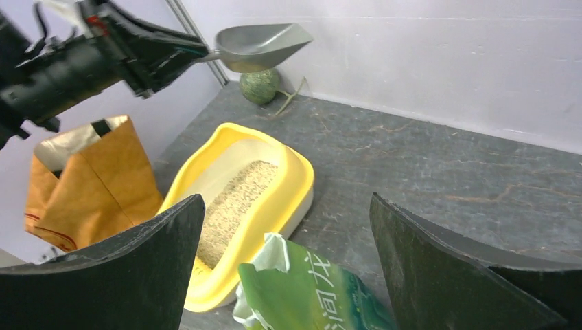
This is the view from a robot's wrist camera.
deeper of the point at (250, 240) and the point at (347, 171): The point at (347, 171).
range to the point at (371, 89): 71.4 centimetres.
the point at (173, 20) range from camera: 93.4 centimetres.
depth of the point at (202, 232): 69.5 centimetres.
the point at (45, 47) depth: 30.7 centimetres.
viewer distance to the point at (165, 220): 10.6 centimetres.
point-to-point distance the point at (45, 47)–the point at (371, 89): 61.2 centimetres.
